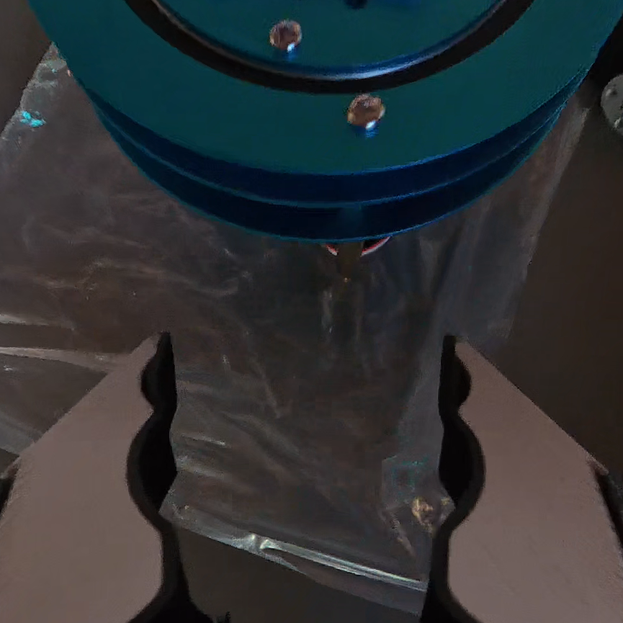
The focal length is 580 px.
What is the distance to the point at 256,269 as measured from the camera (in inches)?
7.01

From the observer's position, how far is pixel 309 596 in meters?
0.149

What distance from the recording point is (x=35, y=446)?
0.094 meters

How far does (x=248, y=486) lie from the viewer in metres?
0.158

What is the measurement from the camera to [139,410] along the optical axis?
102 millimetres

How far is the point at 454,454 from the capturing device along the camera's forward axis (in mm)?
104

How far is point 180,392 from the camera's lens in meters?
0.166

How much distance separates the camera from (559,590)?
68 millimetres

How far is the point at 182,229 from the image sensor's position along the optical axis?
0.599ft
